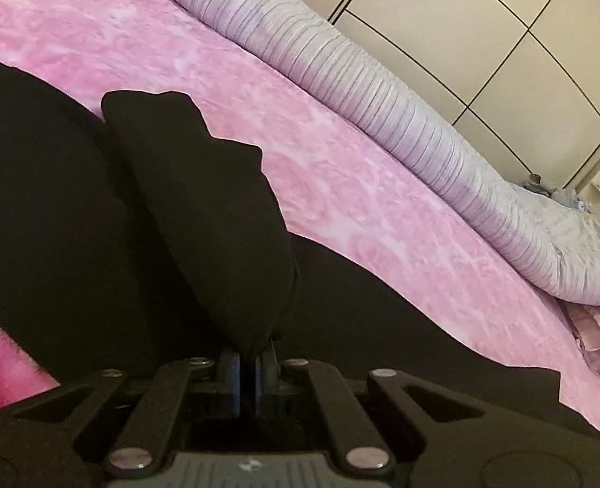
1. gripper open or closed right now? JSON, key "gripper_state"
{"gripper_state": "closed"}
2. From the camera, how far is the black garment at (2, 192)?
In this image, the depth of the black garment at (2, 192) is roughly 14.0 cm.
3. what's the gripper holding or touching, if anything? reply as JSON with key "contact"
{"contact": "black fabric"}
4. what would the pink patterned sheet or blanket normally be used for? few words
covering a bed
